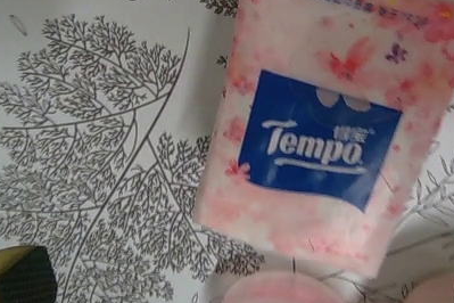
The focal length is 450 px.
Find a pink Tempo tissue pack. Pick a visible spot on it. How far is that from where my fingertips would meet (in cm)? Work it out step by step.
Where the fingertips would meet: pixel (268, 264), depth ≈ 9.3 cm
Pink Tempo tissue pack: pixel (339, 119), depth ≈ 10.0 cm
Ahead = object depth - fingertip depth = 10.0 - 9.3 = 0.7 cm
Right of the fingertips ≈ 1.6 cm
Down from the fingertips ≈ -3.0 cm
Distance = √(ahead² + right² + down²) = √(0.7² + 1.6² + (-3.0)²) = 3.5 cm
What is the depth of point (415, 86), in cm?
9.5
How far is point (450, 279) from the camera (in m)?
0.137
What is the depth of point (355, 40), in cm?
9.4
